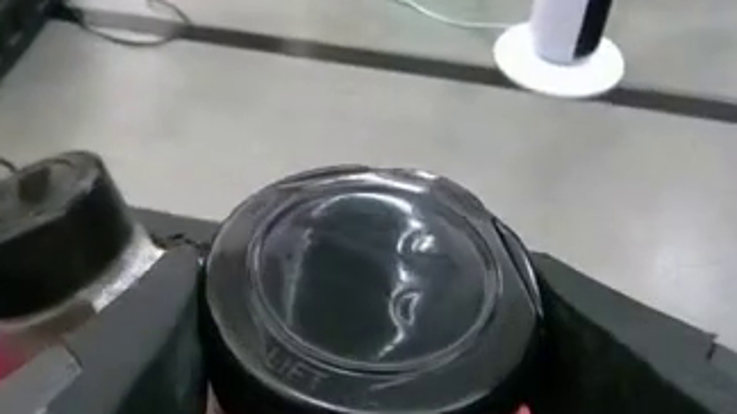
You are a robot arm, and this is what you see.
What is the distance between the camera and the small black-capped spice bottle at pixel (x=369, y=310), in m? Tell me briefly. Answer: Approximately 0.092 meters.
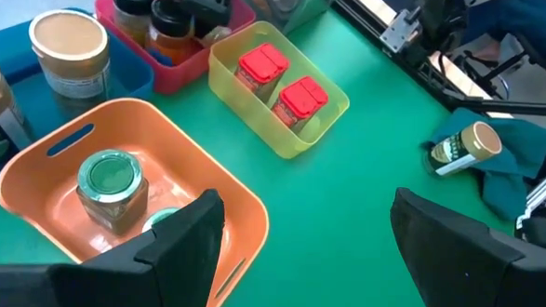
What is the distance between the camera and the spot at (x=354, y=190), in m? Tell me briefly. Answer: Approximately 0.462 meters.
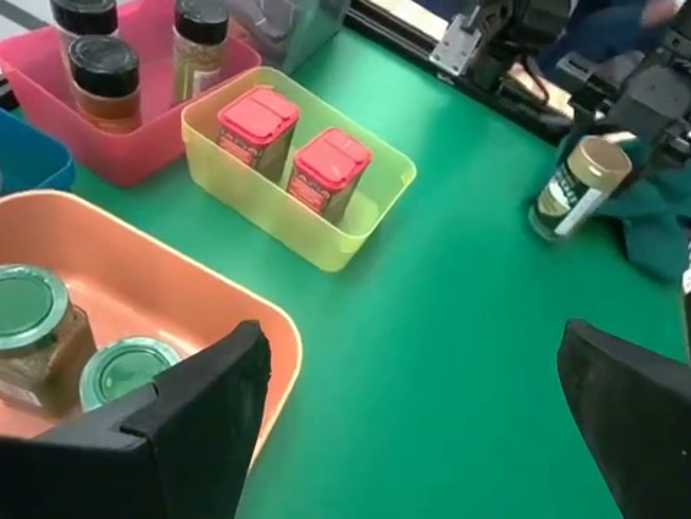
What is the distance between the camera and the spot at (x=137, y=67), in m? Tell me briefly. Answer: Approximately 0.354 meters.
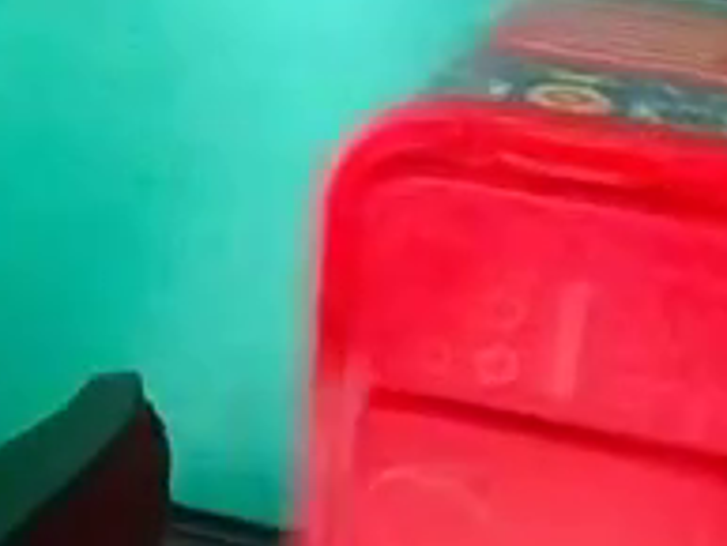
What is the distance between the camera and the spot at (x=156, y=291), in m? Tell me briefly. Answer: Approximately 0.224 meters.
